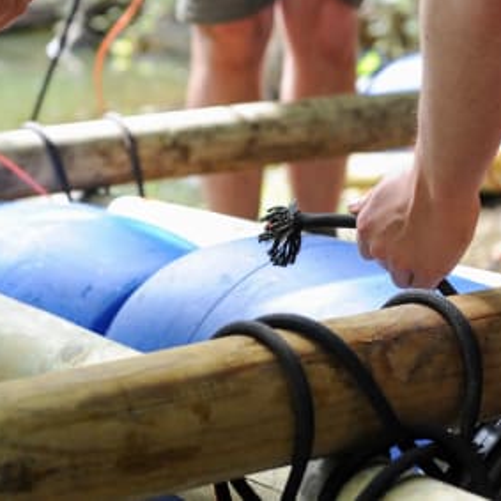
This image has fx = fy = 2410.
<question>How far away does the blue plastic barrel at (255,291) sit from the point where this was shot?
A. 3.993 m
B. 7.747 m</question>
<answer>A</answer>
